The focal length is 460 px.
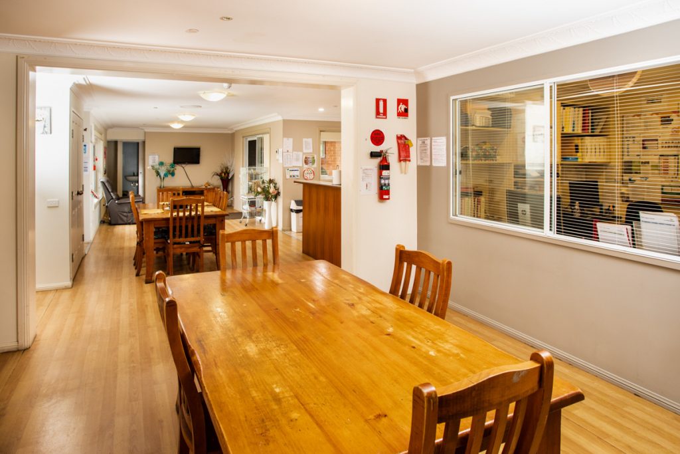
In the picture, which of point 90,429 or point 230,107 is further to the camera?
point 230,107

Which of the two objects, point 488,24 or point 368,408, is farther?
point 488,24

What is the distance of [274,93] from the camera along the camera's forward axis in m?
6.40

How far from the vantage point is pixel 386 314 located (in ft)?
6.44

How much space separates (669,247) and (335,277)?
190cm

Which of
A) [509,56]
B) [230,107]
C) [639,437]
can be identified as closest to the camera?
[639,437]

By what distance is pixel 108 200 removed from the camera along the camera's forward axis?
999cm

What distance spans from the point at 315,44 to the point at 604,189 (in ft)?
7.39

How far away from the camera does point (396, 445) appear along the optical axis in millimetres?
1064

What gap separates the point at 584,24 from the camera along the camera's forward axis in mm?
2900

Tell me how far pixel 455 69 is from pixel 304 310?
2929 mm

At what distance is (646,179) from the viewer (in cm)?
274

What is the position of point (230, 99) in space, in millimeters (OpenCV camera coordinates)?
(-1686, -1957, 7113)

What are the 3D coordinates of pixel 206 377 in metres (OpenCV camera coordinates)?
(-0.40, 0.45, 1.38)

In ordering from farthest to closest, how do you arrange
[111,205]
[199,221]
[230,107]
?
[111,205]
[230,107]
[199,221]

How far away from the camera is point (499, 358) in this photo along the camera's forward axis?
5.01ft

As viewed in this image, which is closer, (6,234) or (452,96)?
(6,234)

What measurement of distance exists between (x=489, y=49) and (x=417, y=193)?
1.52 meters

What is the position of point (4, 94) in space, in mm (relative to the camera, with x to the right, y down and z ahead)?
(-2339, -927, 3236)

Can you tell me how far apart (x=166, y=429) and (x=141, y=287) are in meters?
3.01

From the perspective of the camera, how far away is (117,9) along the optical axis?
105 inches

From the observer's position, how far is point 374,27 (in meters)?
3.04

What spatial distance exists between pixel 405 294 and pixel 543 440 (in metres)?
1.08
